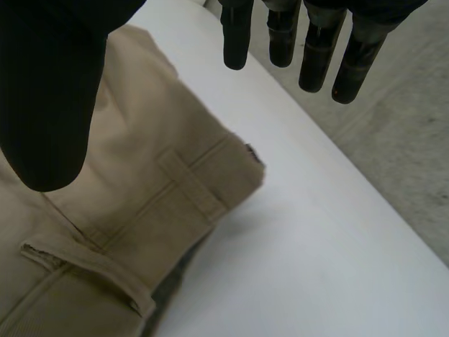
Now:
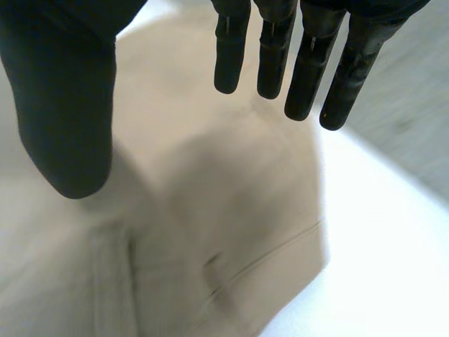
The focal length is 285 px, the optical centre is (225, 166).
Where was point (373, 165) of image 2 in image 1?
[400, 234]
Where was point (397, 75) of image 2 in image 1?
[444, 144]
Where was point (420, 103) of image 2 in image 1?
out of view
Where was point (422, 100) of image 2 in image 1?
out of view
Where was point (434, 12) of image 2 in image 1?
out of view
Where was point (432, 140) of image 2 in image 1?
out of view
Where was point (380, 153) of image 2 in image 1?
[409, 221]
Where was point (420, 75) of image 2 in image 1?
out of view
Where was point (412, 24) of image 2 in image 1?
out of view
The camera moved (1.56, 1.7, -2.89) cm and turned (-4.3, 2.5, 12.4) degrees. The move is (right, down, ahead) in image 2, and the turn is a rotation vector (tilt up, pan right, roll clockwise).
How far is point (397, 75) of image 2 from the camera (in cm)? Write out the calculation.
Same point in image 1: (444, 144)
Lens distortion: small
Corrected for the turn = (444, 144) rotated by (4.3, -2.5, -12.4) degrees = (416, 79)
Parallax in x = 416 - 397 = 19 px
Pixels from centre = 416 - 225 = 191 px
Depth = (focal length * move right - pixels from centre * move ahead) / parallax = (285 * 1.56 - 191 * (-2.89)) / 19 = (444.6 - (-551.99)) / 19 = 996.59 / 19 = 52.5 cm
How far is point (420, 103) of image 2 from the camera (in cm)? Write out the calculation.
Same point in image 1: out of view, so can't triangulate
Depth by eye ~ 51.1 cm
